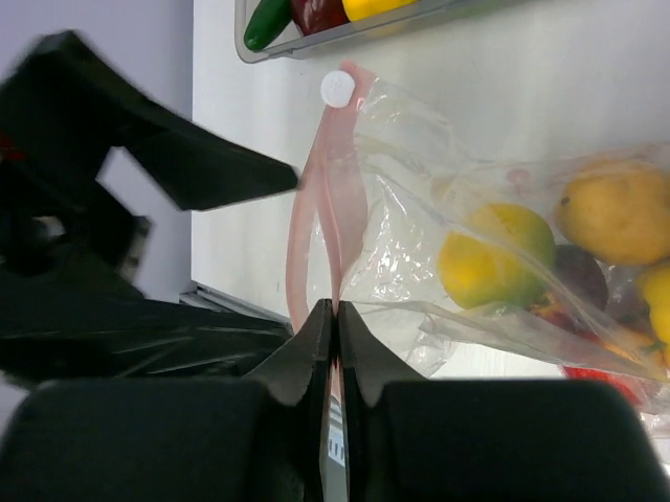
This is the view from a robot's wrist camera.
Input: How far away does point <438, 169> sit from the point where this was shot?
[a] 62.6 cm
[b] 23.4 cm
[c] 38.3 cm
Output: [c]
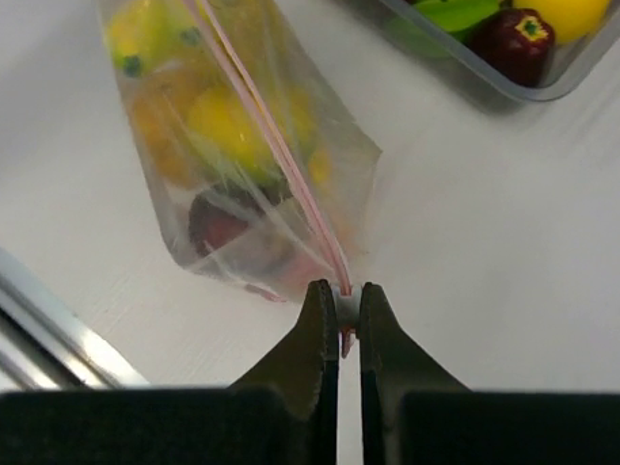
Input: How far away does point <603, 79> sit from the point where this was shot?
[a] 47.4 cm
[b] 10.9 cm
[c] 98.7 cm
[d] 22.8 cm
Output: [a]
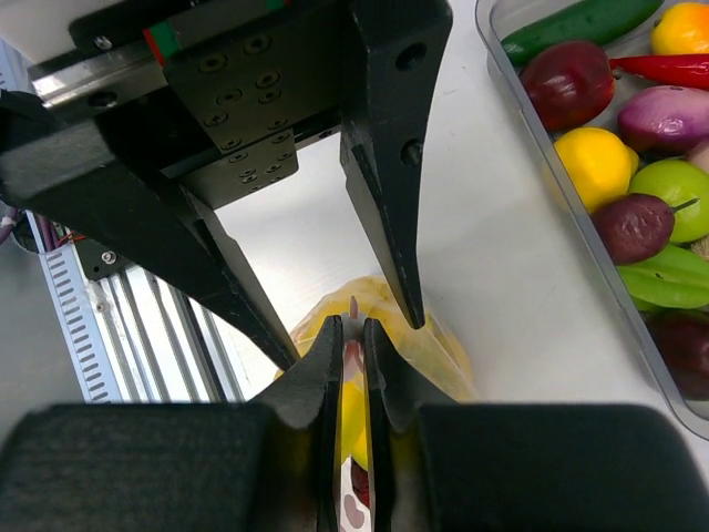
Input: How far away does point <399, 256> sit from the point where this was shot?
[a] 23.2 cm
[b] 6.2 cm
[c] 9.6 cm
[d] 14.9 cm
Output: [d]
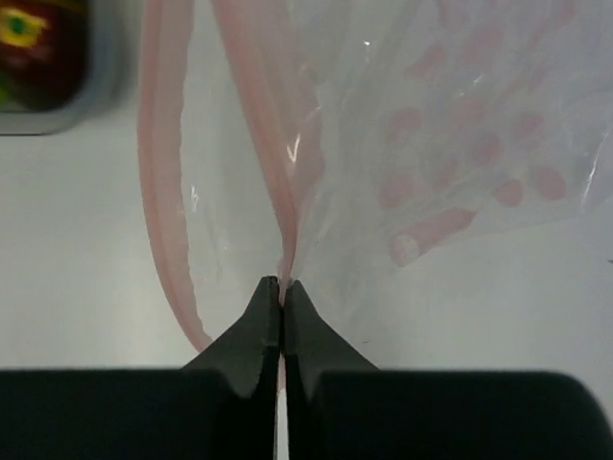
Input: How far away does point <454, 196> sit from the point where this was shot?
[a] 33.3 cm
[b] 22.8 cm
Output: [a]
